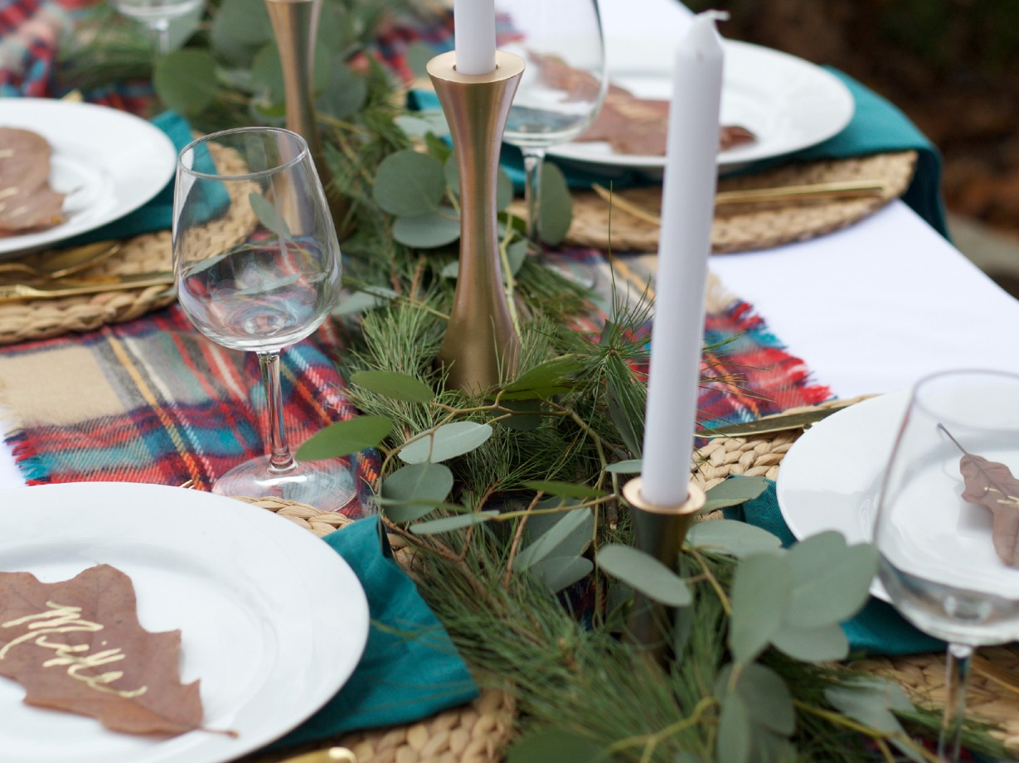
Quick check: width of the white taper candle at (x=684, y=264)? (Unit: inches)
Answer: Probably around 0.8 inches.
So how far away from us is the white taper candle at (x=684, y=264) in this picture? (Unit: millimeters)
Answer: Roughly 975 millimeters.
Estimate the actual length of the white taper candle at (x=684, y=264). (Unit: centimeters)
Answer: It's about 21.3 centimeters long.
